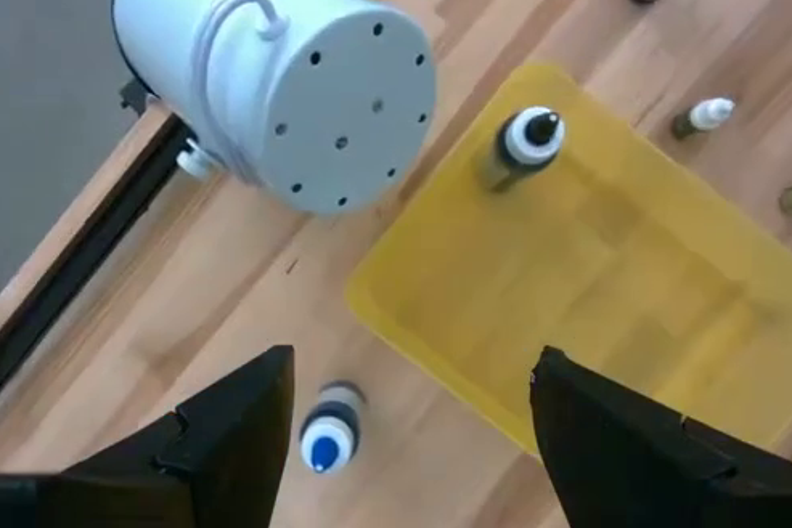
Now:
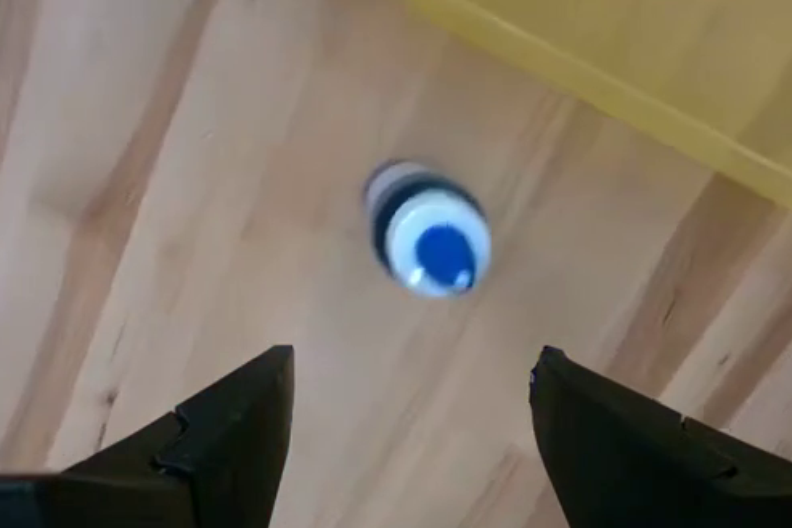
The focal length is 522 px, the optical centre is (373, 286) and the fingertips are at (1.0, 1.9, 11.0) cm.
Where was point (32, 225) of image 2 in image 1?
[124, 360]
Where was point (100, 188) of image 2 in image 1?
[170, 347]
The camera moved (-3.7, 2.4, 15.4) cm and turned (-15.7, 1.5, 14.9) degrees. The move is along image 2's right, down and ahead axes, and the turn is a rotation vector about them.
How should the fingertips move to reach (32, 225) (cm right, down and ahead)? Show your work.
Match in image 1: (124, 360)
Lens distortion: small
With the camera's turn undone = (124, 360) rotated by (15.7, -1.5, -14.9) degrees = (121, 281)
Disparity in x = 121 - 32 = 89 px
Pixels from centre = 121 - 373 = -252 px
Depth = (focal length · move right - pixels from centre · move ahead) / disparity = (522 · (-3.7) - (-252) · 15.4) / 89 = (-1931.4 - (-3880.8)) / 89 = 1949.4 / 89 = 21.9 cm
Right of the camera ≈ -14.5 cm
Down from the camera ≈ -2.6 cm
From the fingertips = (right, down, depth) - fingertips = (-14.5, -2.6, 21.9) - (1.0, 1.9, 11.0) = (-15.5, -4.5, 10.9) cm
Is that point where the fingertips would close? no
